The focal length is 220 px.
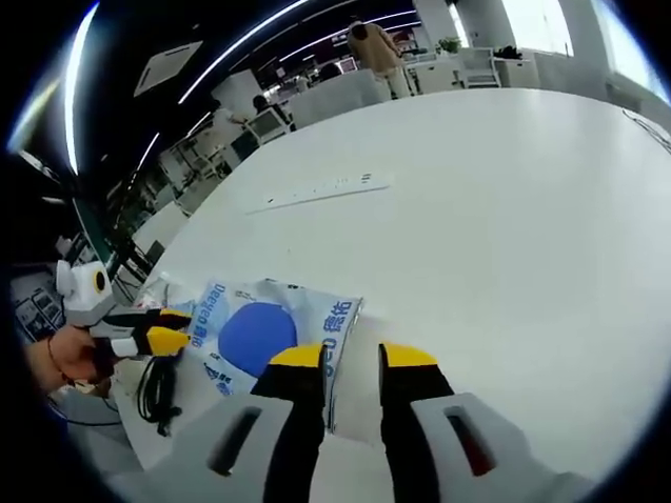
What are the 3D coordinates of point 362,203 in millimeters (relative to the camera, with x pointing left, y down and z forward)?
(-36, -63, 287)

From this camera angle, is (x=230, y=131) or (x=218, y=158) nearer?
(x=230, y=131)

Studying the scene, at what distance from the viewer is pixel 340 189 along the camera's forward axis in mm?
335

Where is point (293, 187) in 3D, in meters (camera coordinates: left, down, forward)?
(0.084, -0.125, 0.420)

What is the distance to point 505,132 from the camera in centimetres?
26.9

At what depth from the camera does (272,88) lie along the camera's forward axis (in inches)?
105.58

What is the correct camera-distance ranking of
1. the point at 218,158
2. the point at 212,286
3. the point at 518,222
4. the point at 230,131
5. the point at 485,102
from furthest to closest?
the point at 218,158, the point at 230,131, the point at 485,102, the point at 212,286, the point at 518,222

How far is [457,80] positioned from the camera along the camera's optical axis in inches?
70.96

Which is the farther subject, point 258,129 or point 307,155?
point 258,129

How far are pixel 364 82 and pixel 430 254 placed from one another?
0.917 m

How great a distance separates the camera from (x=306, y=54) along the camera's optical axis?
2630mm

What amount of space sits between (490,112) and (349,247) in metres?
0.473

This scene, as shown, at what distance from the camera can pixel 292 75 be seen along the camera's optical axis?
2.565m

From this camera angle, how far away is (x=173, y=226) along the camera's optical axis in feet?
5.589

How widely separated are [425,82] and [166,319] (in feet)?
9.872

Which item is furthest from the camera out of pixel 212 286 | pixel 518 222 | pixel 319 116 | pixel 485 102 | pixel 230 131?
pixel 230 131

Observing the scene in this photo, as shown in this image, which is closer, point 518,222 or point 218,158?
point 518,222

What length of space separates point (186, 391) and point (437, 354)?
0.286 m

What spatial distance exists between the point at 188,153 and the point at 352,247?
5829 mm

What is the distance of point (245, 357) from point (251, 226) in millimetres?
259

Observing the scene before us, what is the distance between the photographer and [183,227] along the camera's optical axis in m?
0.667

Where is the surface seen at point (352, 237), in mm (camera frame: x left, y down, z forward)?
(-19, -16, 252)

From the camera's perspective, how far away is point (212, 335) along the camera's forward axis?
221mm
